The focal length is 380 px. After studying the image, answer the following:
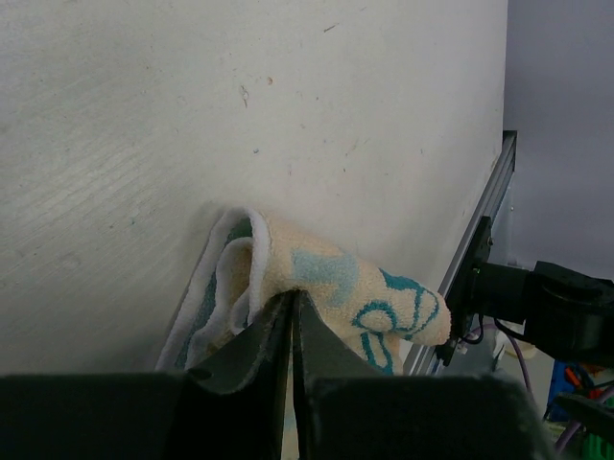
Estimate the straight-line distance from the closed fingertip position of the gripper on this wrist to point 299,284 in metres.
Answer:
0.01

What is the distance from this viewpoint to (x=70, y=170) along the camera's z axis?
9.0 centimetres

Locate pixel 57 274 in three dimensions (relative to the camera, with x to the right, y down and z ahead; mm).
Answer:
(-63, 10, 91)

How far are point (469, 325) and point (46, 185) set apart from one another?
0.47m

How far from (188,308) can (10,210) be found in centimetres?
5.8

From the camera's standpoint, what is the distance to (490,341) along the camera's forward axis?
73.1 cm

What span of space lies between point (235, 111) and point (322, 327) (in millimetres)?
79

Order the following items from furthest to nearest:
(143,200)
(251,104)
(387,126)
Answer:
(387,126), (251,104), (143,200)

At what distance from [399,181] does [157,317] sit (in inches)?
7.41

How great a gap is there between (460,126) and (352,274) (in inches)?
10.39

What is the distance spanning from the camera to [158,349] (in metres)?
0.12

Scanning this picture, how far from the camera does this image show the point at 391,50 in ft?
0.72

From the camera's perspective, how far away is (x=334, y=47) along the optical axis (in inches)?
6.74

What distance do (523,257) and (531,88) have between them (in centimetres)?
34.4

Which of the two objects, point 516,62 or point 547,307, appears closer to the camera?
point 547,307

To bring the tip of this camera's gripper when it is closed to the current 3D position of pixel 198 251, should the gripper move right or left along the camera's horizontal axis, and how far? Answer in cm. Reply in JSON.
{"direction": "left", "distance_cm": 3.1}

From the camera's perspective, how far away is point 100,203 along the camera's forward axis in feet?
0.32

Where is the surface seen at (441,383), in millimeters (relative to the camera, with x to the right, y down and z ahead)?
(11, 13, 33)

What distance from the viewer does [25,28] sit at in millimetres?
79

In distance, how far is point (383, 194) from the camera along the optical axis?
0.24 m

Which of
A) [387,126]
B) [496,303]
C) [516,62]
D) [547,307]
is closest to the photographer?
[387,126]

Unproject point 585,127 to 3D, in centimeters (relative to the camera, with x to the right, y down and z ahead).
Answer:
(39.8, -15.4, 54.0)

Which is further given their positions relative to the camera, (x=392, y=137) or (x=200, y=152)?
(x=392, y=137)

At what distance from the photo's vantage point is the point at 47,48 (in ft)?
0.27

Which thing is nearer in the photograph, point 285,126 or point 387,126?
point 285,126

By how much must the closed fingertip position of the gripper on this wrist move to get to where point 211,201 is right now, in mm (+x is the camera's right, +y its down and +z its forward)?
(-27, -35, -21)

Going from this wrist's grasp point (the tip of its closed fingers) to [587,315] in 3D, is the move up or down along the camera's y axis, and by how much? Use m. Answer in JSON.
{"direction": "down", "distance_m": 0.054}
